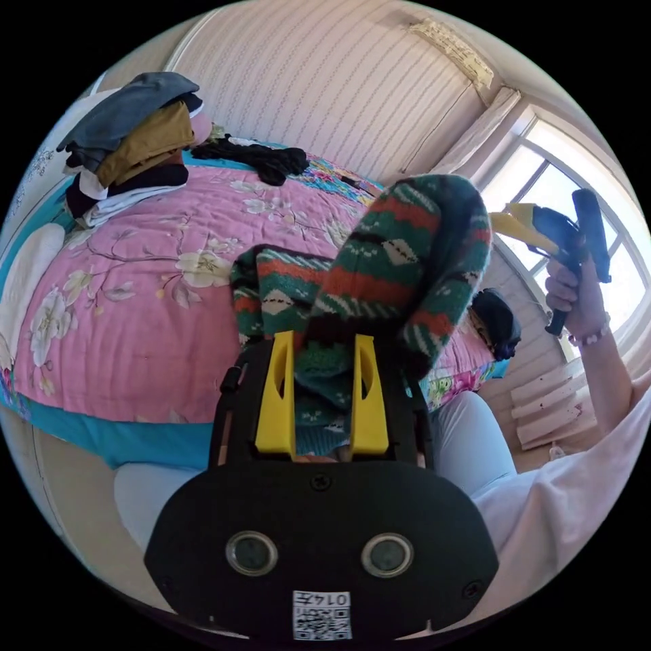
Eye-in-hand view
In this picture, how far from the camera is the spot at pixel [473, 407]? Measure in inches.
14.9 in

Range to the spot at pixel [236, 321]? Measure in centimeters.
23.9 cm

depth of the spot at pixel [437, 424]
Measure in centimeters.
42.0 cm

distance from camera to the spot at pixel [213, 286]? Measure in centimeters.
24.5 cm

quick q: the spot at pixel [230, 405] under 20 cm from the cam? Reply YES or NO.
YES

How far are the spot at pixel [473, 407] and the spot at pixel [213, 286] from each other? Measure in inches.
24.1 in

